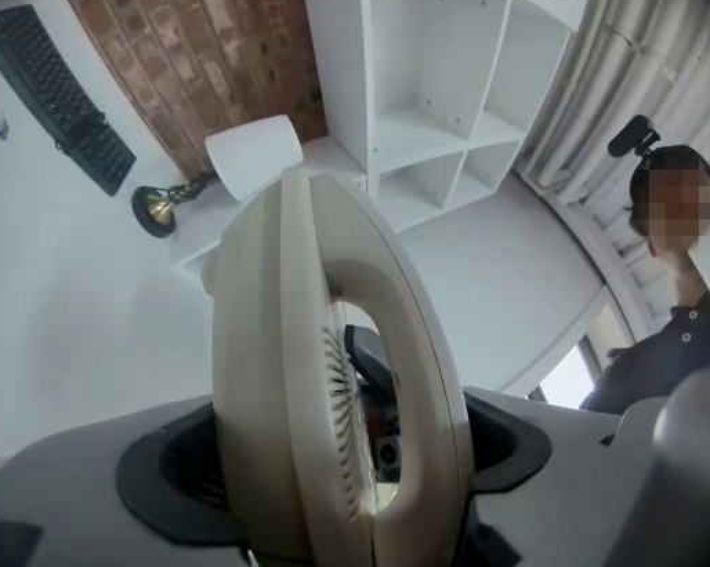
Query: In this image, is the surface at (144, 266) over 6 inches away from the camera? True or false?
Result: true
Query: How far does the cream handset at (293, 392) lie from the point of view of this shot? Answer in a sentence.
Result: The z-distance from the camera to the cream handset at (293, 392) is 2.1 inches.
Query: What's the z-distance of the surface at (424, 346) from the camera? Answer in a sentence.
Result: Seen from the camera, the surface at (424, 346) lies at a depth of 2.5 inches.
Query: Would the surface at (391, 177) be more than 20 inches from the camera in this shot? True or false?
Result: true
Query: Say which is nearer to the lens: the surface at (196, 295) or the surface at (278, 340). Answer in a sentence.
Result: In this photo, of the surface at (196, 295) and the surface at (278, 340), the one closer to the camera is the surface at (278, 340).
